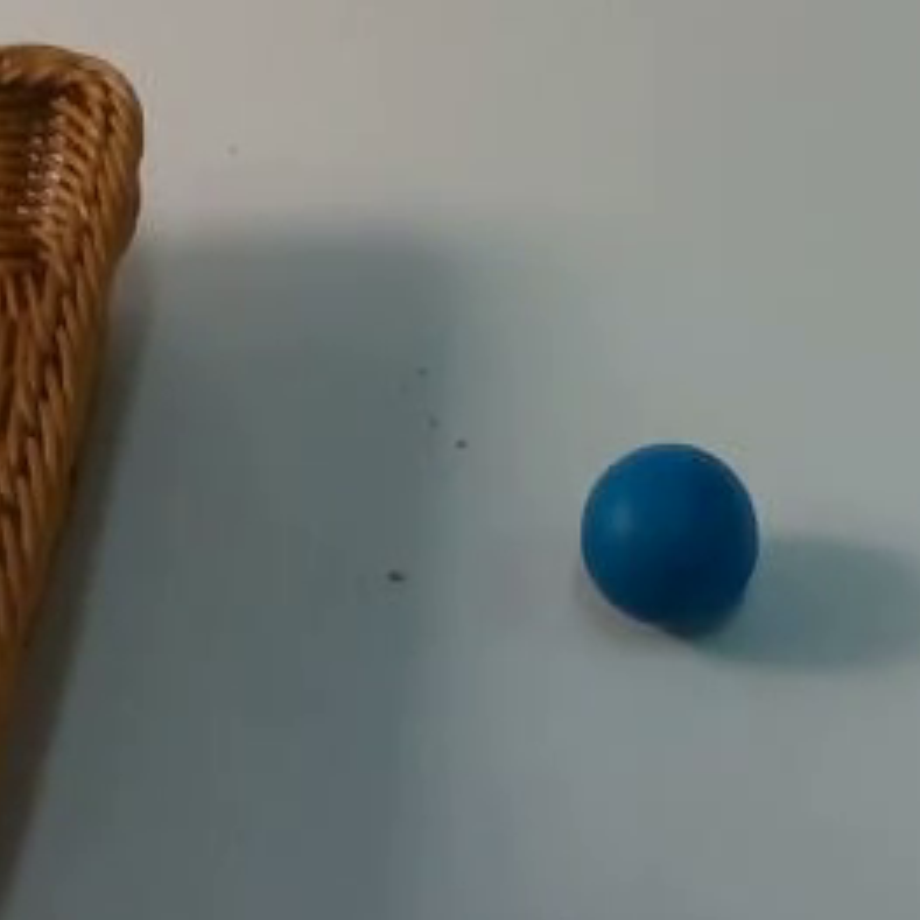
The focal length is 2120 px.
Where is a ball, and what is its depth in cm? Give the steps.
Pixel: (669, 540)
Opposite edges: (671, 446), (671, 634)
Size in pixels = 634 - 446 = 188 px
Real size ≈ 4.3 cm
Distance = focal length * real size / size in pixels = 2120 * 4.3 / 188 = 48.5 cm
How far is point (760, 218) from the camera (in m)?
0.59
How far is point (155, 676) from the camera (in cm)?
49.3
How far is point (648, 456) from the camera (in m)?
0.47
